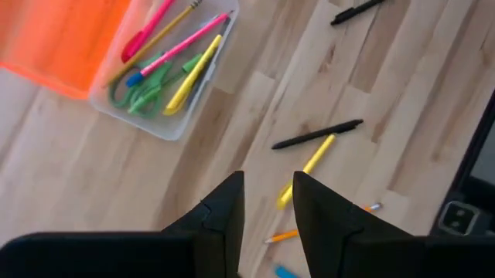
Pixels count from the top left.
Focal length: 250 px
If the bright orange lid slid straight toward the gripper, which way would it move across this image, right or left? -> right
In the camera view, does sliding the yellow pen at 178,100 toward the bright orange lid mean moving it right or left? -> left
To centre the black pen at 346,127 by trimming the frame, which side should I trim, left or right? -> left
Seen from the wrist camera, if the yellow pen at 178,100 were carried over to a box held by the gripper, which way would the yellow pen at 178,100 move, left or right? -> right
